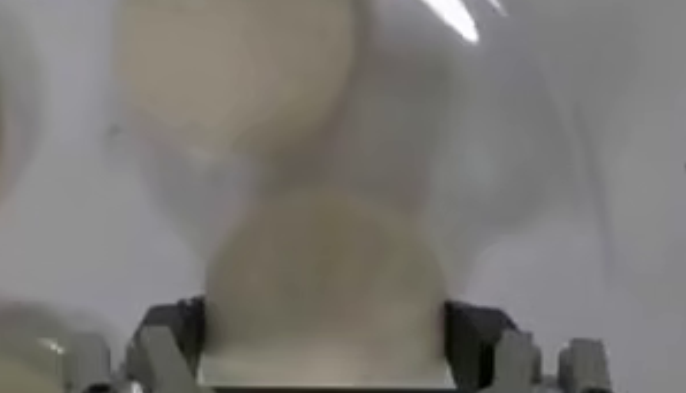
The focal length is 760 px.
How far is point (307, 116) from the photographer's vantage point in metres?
0.263

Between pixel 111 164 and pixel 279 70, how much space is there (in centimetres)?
6.6

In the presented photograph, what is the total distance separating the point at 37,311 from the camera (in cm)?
25.0

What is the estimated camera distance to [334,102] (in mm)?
264

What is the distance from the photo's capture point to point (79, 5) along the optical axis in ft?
0.804

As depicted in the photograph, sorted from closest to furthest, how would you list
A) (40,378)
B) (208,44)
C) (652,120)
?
(40,378)
(208,44)
(652,120)

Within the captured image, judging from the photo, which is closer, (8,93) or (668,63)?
(8,93)

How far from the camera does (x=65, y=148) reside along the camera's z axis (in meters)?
0.249

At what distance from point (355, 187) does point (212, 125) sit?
0.054 m

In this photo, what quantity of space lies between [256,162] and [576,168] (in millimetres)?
111

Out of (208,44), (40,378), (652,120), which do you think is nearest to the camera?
(40,378)

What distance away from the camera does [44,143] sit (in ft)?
0.812

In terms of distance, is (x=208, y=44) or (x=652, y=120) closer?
(x=208, y=44)

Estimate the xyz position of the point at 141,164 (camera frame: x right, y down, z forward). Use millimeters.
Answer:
(-70, -11, 254)

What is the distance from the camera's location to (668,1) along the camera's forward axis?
0.969 ft

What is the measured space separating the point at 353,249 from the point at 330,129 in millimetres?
52

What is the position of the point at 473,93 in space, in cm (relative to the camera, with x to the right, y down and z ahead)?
(4.5, -3.7, 26.5)

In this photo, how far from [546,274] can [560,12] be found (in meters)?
0.098

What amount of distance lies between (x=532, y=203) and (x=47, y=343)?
17.4 centimetres

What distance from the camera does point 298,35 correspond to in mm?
258

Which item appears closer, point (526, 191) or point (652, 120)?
point (526, 191)

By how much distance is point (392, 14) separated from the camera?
26.0 centimetres

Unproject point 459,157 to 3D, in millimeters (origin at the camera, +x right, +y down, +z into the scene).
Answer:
(40, -14, 270)
